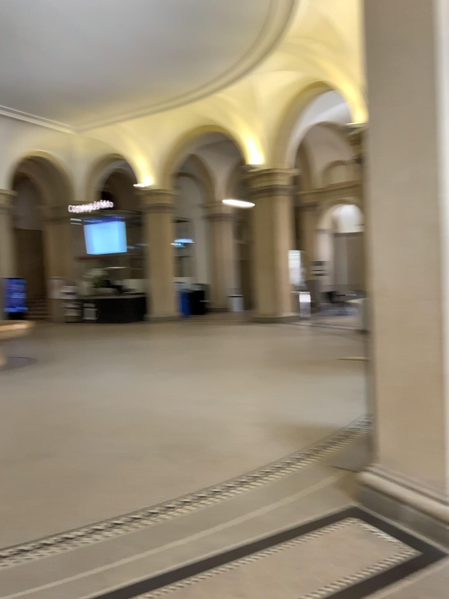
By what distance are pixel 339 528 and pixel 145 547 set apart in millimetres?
1128

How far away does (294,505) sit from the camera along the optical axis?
323 cm

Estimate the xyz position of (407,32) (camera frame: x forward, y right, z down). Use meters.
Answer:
(2.80, 1.02, -1.48)

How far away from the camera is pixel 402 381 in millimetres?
2982

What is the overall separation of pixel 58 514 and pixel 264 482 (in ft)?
4.66

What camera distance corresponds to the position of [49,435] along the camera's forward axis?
4.89 metres

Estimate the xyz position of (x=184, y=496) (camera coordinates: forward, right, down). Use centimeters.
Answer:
(346, -28, 137)

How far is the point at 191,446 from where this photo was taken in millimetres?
4438

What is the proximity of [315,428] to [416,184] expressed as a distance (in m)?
2.72

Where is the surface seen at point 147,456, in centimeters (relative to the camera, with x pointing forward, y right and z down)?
(426, -67, 135)

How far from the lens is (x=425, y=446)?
2.83m

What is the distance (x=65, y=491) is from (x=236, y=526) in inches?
54.2

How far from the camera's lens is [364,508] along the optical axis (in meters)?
3.15

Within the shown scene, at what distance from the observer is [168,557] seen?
2721 mm

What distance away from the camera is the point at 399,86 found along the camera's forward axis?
286cm

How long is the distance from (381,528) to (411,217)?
5.92ft

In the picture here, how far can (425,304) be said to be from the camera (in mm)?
2797
